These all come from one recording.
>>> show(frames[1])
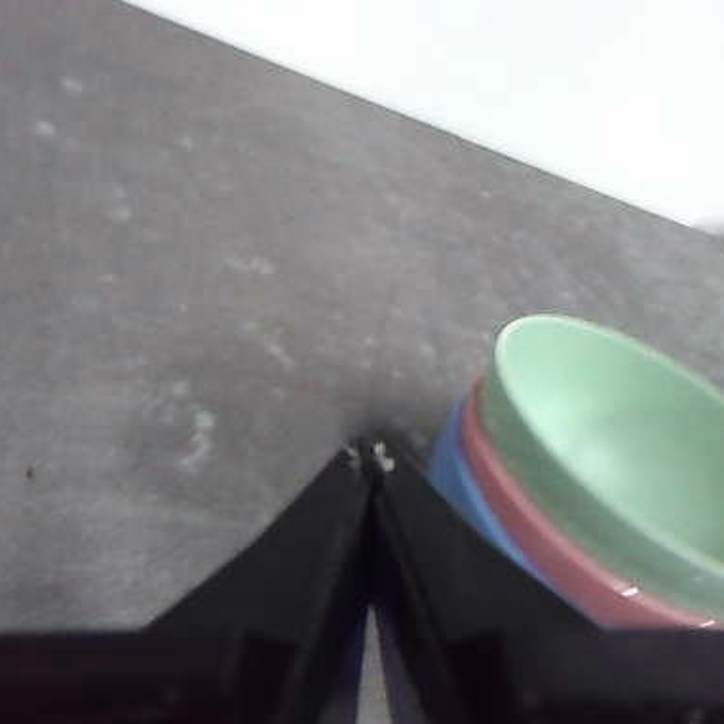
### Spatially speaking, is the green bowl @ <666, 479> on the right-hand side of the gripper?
yes

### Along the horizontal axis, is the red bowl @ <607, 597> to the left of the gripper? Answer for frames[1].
no

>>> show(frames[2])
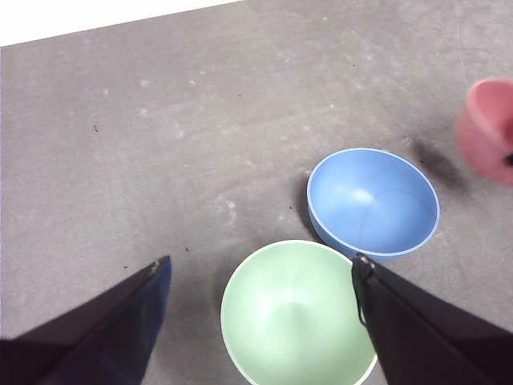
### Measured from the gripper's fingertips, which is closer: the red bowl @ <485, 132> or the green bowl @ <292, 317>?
green bowl

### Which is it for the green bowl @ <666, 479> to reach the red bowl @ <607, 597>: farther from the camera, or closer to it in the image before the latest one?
closer

